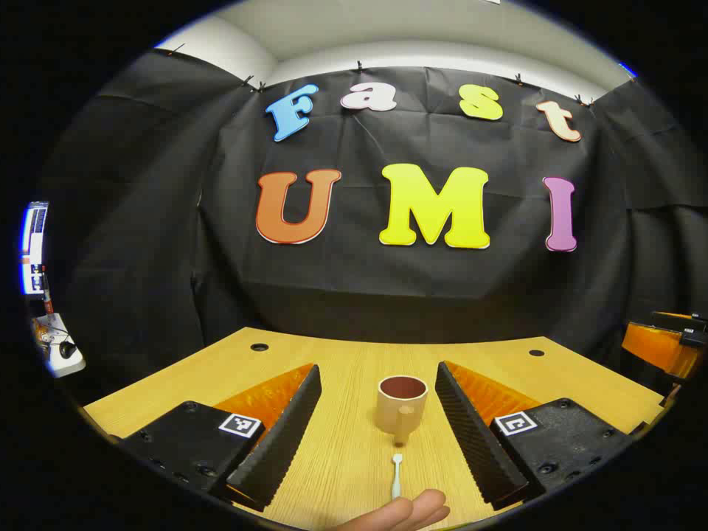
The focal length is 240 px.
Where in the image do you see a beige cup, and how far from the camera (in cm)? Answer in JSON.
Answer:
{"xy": [401, 407], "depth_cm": 25.3}

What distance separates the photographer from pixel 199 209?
0.734 meters

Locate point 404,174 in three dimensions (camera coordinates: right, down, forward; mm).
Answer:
(154, -334, 692)

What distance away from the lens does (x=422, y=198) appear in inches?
26.86

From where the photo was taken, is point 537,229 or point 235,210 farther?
point 235,210

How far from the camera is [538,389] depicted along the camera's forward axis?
0.317m

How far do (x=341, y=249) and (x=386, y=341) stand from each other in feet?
1.127

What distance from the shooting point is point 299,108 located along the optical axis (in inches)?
29.97

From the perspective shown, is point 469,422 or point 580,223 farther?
point 580,223

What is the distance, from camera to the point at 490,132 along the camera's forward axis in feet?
2.209

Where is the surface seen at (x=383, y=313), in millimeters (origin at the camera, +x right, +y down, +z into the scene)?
(87, 160, 680)

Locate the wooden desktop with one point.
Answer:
[347,457]

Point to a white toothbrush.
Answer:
(396, 483)

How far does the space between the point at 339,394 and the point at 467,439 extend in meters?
0.383

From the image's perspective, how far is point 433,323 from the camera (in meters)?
0.662

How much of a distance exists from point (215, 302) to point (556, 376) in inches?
42.58

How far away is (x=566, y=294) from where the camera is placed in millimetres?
564

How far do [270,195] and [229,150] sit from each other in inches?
13.00

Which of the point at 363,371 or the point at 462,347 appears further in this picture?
the point at 462,347

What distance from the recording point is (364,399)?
1.218ft
